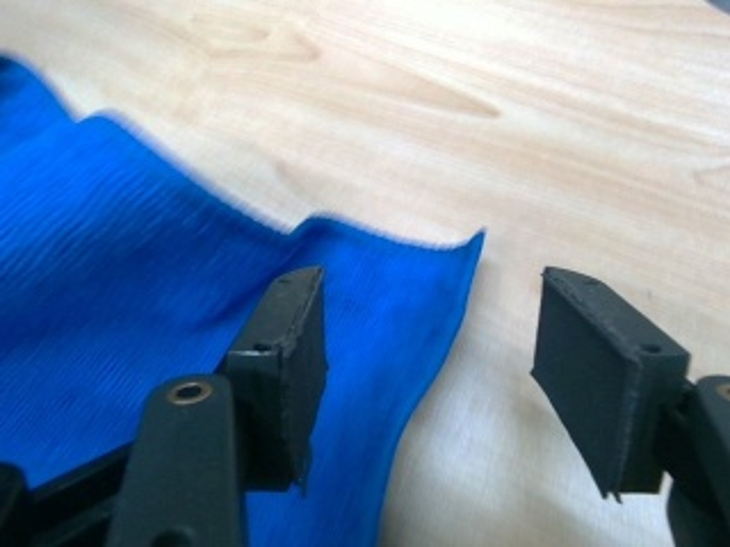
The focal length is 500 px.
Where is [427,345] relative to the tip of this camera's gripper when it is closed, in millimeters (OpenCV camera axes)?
(2, 12, 17)

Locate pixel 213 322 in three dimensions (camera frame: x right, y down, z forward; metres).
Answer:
(-0.039, 0.013, 0.131)

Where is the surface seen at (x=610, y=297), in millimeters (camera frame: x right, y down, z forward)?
(43, 4, 85)

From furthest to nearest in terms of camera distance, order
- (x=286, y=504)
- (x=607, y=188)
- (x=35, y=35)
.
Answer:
(x=35, y=35) → (x=607, y=188) → (x=286, y=504)

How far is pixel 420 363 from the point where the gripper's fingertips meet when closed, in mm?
23

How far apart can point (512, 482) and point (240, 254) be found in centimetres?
8.9

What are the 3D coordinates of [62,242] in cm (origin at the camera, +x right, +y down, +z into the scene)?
(-7.9, -0.8, 13.3)

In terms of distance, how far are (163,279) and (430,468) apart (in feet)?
0.289

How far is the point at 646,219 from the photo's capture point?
0.461 ft

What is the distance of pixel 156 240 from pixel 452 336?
0.279ft

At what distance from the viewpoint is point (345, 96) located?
0.577ft

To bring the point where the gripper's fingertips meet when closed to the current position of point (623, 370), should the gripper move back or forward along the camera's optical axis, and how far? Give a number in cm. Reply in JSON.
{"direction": "back", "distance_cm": 4.2}

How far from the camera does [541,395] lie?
0.123m

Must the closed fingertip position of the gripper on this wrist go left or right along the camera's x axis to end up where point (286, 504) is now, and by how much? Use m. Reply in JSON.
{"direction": "left", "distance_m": 0.029}

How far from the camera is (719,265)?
0.132 meters

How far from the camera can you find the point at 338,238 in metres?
0.147

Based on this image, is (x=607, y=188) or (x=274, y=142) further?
(x=274, y=142)

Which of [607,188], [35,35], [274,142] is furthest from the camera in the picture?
[35,35]

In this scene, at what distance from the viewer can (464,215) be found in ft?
0.489

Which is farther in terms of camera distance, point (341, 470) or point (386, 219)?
point (386, 219)

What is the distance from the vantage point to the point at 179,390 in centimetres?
6.8

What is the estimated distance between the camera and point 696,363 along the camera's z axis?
122 millimetres

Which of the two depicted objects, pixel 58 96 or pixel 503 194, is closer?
pixel 503 194

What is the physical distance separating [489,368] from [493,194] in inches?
2.14

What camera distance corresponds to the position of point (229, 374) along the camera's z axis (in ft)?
0.232

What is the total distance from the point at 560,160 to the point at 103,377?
142 mm

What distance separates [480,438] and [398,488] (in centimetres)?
2.3
